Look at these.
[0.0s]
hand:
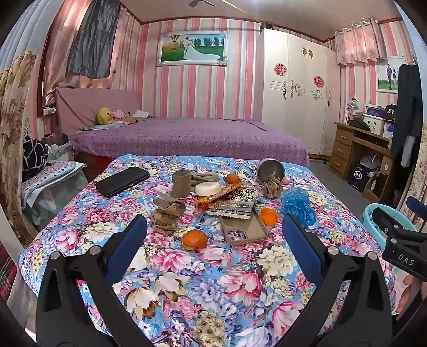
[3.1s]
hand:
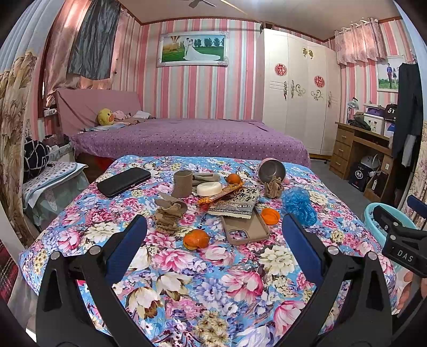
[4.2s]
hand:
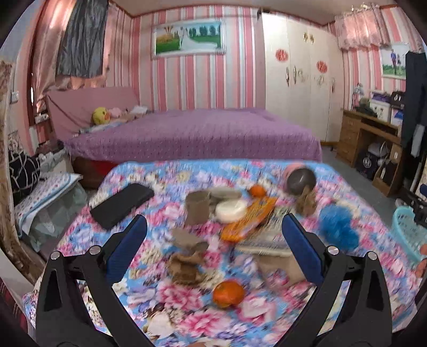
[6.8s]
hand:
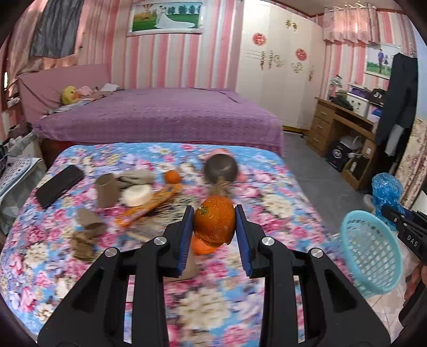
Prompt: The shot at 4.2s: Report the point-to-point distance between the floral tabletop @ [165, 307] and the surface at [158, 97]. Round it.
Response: 311 cm

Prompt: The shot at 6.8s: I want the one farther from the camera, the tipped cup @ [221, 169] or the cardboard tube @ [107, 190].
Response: the tipped cup

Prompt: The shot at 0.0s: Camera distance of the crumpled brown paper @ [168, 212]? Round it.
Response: 27 cm

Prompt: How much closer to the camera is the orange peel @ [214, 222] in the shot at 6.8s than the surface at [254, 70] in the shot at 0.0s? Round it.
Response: 251 cm

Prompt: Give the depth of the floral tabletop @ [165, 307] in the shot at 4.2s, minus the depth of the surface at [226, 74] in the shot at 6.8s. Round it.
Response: -241 cm

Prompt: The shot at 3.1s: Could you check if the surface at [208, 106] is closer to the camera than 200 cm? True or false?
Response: false

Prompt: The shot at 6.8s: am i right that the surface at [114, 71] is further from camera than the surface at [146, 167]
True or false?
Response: true

